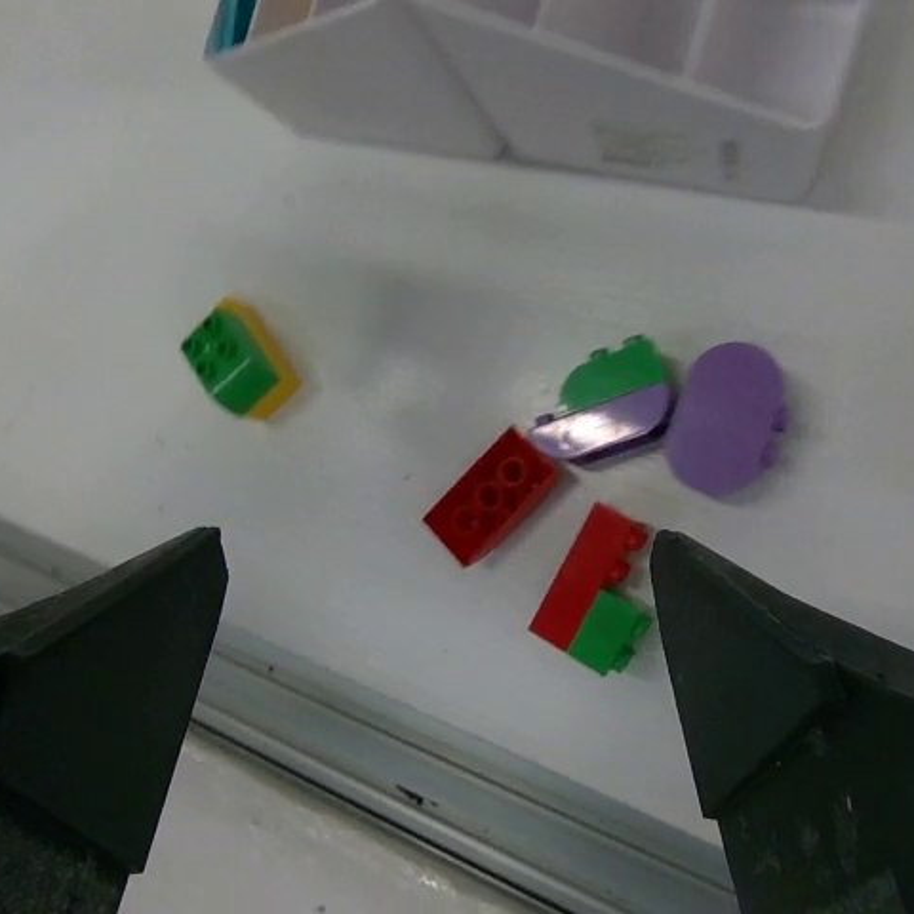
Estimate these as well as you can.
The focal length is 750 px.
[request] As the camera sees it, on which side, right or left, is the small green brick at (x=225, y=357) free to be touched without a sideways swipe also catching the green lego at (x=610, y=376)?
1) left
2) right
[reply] 1) left
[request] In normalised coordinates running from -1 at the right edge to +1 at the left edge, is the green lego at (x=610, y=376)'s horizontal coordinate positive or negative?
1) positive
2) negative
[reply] 2) negative
